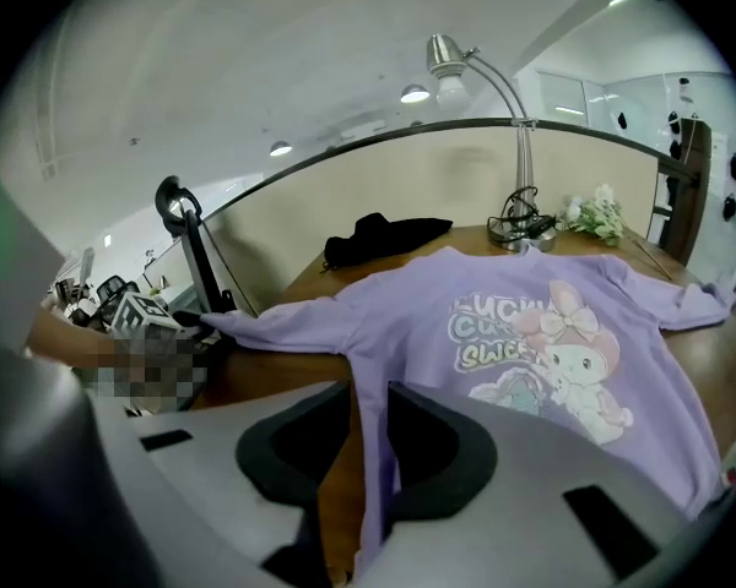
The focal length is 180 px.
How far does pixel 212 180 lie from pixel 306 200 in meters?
4.567

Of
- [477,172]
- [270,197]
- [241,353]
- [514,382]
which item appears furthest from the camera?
[270,197]

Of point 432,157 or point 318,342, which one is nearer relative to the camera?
point 318,342

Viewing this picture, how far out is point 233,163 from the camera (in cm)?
313.7

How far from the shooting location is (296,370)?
0.212m

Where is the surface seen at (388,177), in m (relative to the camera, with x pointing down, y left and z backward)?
(-0.305, -0.052, -0.431)

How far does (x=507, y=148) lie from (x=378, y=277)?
0.456 meters

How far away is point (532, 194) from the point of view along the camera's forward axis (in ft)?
0.863

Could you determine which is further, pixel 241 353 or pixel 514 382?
pixel 241 353

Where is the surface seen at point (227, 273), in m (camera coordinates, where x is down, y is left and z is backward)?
(-0.103, 0.722, -0.818)

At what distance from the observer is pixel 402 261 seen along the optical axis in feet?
1.238

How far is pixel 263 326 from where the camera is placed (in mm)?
250

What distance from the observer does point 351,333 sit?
225 millimetres

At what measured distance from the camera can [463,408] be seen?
67 millimetres

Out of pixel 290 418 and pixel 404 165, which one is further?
pixel 404 165

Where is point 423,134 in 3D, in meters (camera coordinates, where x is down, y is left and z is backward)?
(-0.385, -0.133, -0.350)

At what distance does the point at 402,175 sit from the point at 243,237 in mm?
652

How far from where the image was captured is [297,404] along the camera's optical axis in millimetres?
74

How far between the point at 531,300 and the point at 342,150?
53.9 centimetres

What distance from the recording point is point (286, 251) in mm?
648

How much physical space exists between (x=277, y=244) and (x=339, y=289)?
0.443 meters

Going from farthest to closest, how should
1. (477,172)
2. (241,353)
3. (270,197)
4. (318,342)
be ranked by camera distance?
(270,197)
(477,172)
(241,353)
(318,342)

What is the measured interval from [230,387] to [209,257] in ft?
3.048
